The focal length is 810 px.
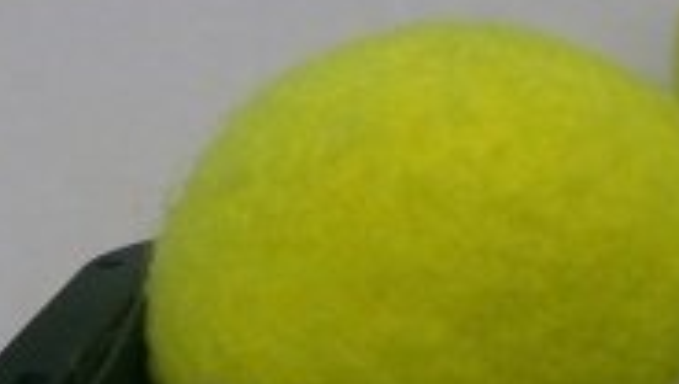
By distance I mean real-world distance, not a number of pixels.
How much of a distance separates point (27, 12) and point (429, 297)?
212 millimetres

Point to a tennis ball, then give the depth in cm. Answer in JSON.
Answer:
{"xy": [466, 337], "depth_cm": 4.8}

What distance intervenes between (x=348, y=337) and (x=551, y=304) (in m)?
0.013

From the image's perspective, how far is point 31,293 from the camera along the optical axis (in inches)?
6.28

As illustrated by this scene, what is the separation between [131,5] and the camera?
0.757 feet

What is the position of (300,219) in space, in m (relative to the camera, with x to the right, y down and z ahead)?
(-0.002, 0.002, 0.053)

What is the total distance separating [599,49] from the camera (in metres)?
0.200

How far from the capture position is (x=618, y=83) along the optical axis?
59 millimetres

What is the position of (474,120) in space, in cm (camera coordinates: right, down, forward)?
(0.9, -0.5, 5.3)

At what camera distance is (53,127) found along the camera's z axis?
0.641 ft

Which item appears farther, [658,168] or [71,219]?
[71,219]

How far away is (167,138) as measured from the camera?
0.621ft

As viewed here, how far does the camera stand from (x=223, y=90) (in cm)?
20.0

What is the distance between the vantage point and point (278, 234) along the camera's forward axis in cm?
5.3
